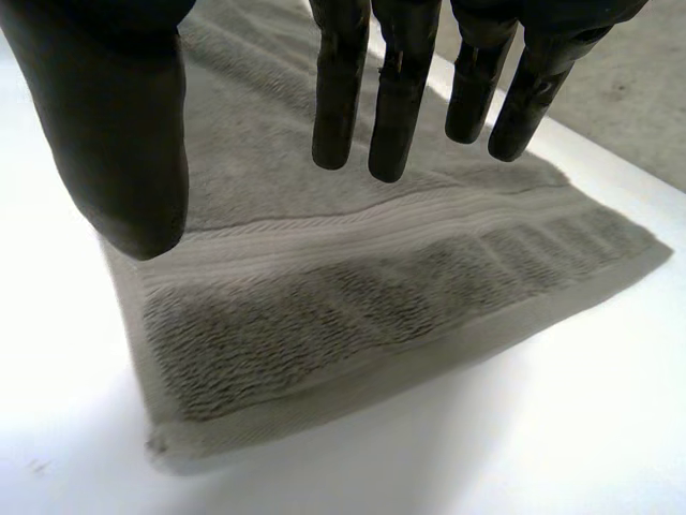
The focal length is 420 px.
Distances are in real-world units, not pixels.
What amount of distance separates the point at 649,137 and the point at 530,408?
584mm

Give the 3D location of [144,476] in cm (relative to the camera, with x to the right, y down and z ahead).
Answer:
(-5.6, 6.4, 12.1)

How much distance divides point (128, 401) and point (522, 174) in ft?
1.094

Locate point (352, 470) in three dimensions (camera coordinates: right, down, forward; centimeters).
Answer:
(0.4, 7.1, 13.9)

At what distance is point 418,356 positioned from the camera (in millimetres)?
179

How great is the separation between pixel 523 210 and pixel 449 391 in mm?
185

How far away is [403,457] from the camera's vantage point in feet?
0.483

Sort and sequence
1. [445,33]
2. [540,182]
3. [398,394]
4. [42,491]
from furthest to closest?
1. [445,33]
2. [540,182]
3. [398,394]
4. [42,491]

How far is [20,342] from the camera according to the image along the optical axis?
137 millimetres

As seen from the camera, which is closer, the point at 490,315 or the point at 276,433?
the point at 276,433

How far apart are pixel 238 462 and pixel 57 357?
0.225 ft

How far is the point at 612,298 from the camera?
257 millimetres

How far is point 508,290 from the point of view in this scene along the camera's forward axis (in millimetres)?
230

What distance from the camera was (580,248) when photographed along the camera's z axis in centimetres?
29.3

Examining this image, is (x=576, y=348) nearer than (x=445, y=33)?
Yes

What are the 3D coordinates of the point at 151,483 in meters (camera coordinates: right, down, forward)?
(-0.054, 0.066, 0.120)

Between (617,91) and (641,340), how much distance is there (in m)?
0.508

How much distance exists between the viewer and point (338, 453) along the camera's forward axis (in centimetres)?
14.1

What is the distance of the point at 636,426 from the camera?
0.188m

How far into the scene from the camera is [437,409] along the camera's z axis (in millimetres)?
165

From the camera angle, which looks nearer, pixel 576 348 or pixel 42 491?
pixel 42 491

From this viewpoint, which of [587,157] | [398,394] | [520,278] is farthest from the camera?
[587,157]

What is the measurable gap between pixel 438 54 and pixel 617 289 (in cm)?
62.3
